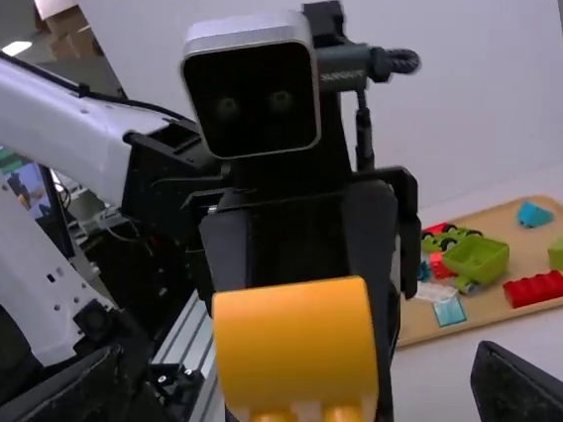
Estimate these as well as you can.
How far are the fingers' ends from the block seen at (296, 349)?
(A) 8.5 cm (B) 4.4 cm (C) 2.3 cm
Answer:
C
